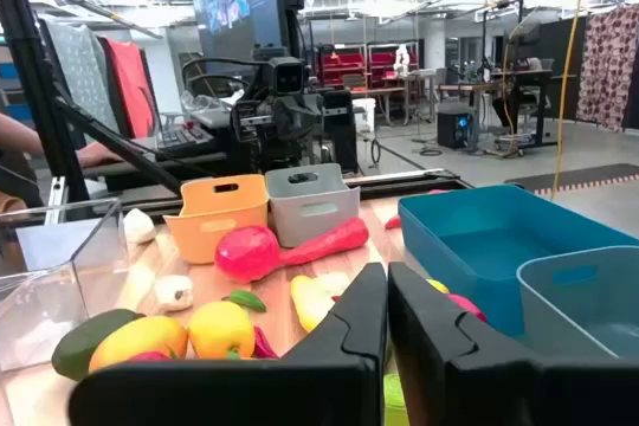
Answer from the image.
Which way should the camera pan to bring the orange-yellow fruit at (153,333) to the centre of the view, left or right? left
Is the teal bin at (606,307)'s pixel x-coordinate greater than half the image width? yes
